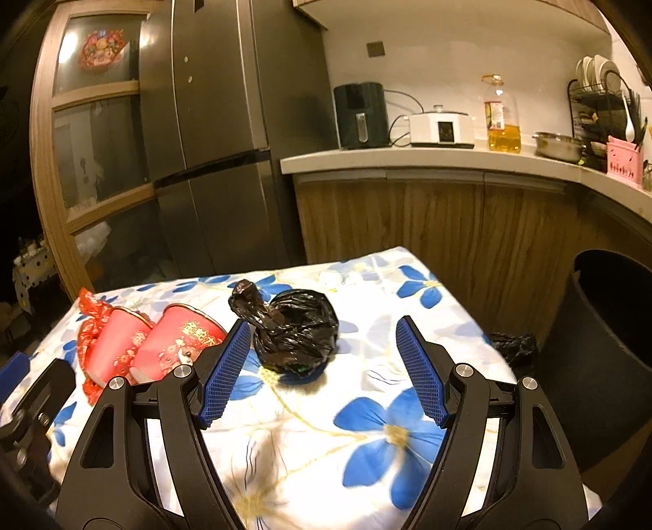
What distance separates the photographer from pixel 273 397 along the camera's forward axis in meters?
0.17

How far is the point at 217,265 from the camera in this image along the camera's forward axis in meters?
0.98

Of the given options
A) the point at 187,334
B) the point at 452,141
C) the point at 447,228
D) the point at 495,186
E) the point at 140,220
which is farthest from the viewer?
the point at 140,220

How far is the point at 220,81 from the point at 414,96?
2.860ft

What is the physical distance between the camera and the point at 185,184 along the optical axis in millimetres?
852

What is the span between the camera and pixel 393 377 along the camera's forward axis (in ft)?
0.62

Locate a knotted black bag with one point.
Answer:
[296,334]

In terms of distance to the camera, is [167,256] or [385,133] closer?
[385,133]

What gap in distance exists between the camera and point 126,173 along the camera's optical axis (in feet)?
3.01

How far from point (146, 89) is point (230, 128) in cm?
66.2

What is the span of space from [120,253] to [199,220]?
1.722ft

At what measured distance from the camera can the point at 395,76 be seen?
934 mm

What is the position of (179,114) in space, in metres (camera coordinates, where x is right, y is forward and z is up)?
(-0.545, 0.707, 0.550)

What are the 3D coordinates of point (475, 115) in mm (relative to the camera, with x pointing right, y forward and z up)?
(723, 864, 679)

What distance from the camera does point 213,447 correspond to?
5.05 inches

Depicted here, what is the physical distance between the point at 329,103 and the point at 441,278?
38.57 inches

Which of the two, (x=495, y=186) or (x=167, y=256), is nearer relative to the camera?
(x=495, y=186)

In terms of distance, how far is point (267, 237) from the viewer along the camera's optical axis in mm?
798
